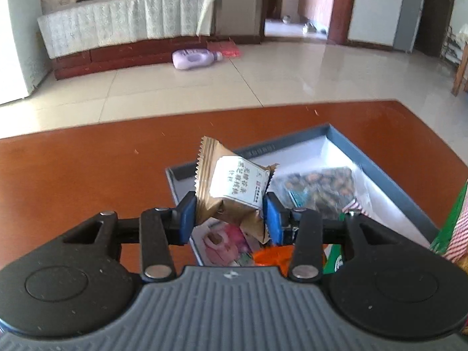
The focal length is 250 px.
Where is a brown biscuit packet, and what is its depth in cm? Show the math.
Location: (232, 185)
Opposite edges: (195, 181), (263, 196)
Size in the image = √((263 - 195)² + (196 - 181)²) = 70 px
Real size ≈ 3.5 cm
Distance from the camera = focal length × real size / size in the image = 250 × 3.5 / 70 = 12.5 cm
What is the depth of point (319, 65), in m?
1.75
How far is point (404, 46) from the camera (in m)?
2.47
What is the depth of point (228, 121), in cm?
30.7
